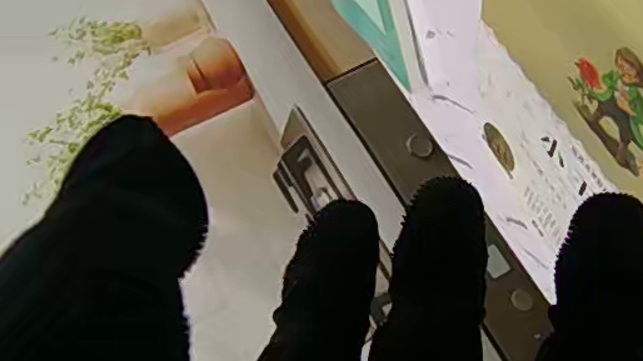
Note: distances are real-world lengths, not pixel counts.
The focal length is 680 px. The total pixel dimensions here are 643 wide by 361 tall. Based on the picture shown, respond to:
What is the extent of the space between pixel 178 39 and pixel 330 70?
7.10 inches

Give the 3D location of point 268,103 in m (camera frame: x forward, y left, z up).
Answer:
(0.711, 0.051, 0.079)

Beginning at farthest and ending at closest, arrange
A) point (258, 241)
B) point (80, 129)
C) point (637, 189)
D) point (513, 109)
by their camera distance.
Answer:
point (80, 129), point (258, 241), point (513, 109), point (637, 189)

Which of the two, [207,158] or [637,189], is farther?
[207,158]

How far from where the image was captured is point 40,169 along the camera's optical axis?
2.391 ft

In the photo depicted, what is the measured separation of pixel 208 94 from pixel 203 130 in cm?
4.4

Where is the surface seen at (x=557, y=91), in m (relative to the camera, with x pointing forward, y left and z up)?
(0.224, -0.080, 0.030)

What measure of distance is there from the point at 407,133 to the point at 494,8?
422 millimetres

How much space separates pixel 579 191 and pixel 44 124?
63.9 centimetres

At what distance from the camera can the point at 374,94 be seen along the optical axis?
0.688m

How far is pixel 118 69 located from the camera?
77.1 cm

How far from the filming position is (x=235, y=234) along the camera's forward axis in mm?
649

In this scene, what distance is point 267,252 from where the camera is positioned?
63.3 centimetres

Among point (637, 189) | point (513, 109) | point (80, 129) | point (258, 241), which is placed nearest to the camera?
point (637, 189)

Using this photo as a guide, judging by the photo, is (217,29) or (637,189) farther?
(217,29)

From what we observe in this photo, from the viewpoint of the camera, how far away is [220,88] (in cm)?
73.2

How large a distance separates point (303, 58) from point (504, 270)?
31.2cm

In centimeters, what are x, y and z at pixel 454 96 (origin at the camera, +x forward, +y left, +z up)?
(37.6, -7.5, 4.7)

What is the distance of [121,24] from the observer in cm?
80.0

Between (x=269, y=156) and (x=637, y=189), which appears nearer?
(x=637, y=189)

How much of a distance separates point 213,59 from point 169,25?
0.250 feet

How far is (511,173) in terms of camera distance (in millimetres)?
312

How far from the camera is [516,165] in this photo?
0.986ft
